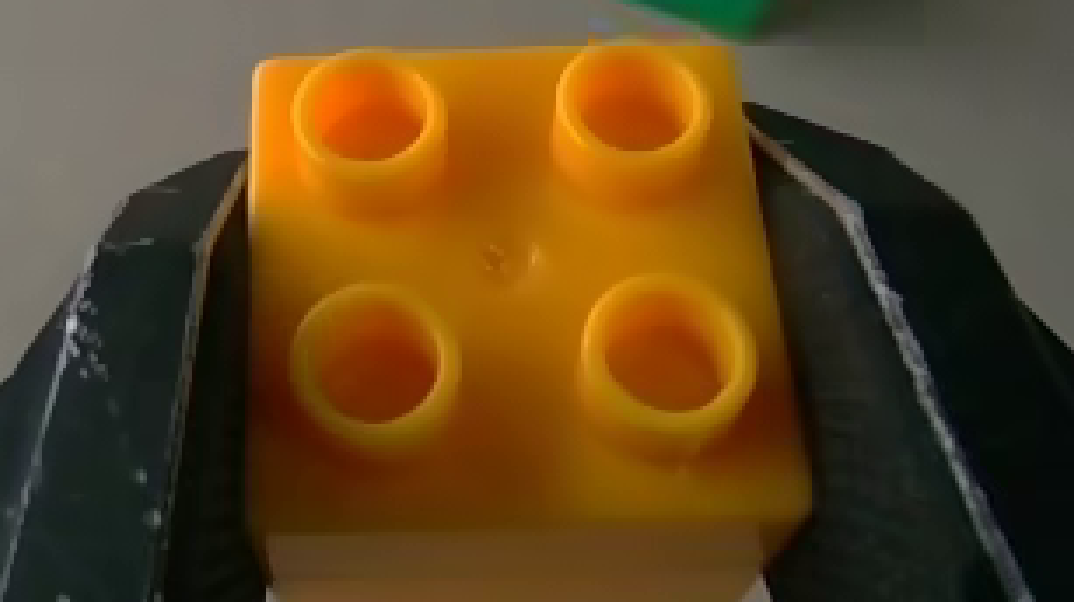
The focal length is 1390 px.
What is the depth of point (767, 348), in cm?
8.2
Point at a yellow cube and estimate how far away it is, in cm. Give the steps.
Pixel: (523, 414)
Edge pixels: (255, 352), (783, 346)
Size in the image = √((783 - 255)² + (352 - 346)²) = 528 px
Real size ≈ 3.1 cm
Distance = focal length × real size / size in the image = 1390 × 3.1 / 528 = 8.2 cm
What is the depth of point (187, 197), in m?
0.089
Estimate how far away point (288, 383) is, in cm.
8.2
